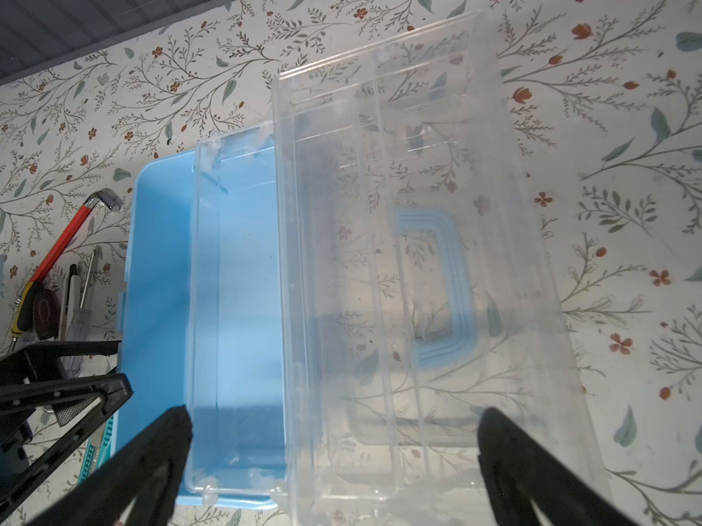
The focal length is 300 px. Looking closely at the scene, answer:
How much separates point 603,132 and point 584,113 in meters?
0.022

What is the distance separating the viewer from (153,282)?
27.4 cm

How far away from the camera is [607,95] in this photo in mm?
262

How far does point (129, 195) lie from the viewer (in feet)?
1.197

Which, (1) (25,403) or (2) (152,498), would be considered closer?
(2) (152,498)

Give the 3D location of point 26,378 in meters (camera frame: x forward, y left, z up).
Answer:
(0.211, 0.247, -0.082)

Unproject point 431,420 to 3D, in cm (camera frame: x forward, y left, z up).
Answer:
(24.4, -6.4, -11.9)

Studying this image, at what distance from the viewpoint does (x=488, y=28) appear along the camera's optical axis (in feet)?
0.975

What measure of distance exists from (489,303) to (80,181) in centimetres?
53.3

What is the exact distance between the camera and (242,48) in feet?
1.208

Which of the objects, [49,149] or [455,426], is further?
[49,149]

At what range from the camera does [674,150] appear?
24.3cm

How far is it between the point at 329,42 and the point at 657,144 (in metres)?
0.322

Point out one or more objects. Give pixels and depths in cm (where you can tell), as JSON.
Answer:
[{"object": "light-blue arched handle", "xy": [457, 289], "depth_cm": 25.8}, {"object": "narrower clear tray", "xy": [237, 319]}]

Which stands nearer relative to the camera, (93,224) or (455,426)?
(455,426)

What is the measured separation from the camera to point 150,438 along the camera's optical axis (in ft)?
0.240

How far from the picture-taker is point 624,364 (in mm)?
225

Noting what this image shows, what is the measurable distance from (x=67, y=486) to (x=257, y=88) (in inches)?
18.50
